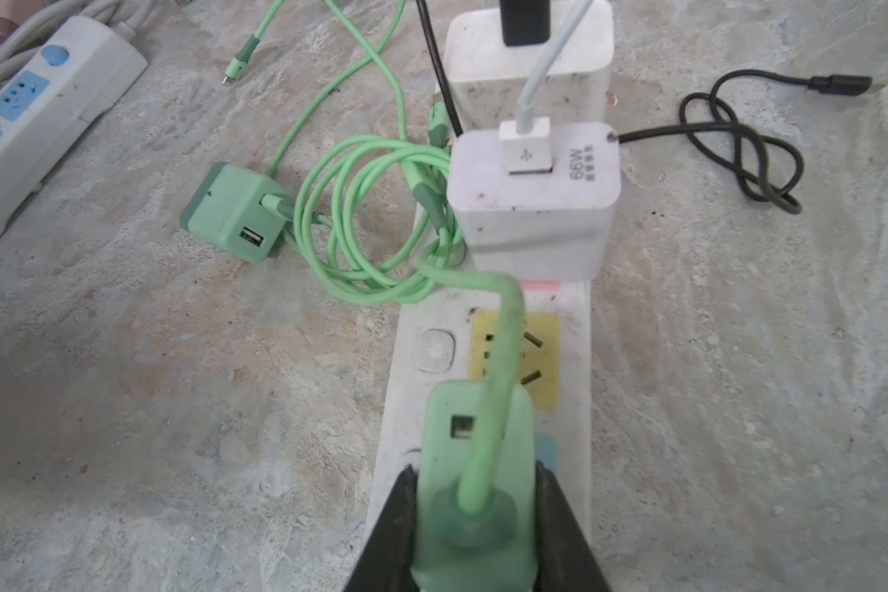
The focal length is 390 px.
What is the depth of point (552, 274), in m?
0.171
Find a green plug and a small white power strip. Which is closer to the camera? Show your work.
Green plug: at (239, 205), depth ≈ 20.0 cm
Small white power strip: at (38, 92), depth ≈ 26.8 cm
Compare the depths: 20.0 < 26.8
Closer: green plug
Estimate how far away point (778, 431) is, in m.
0.155
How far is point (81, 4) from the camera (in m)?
0.331
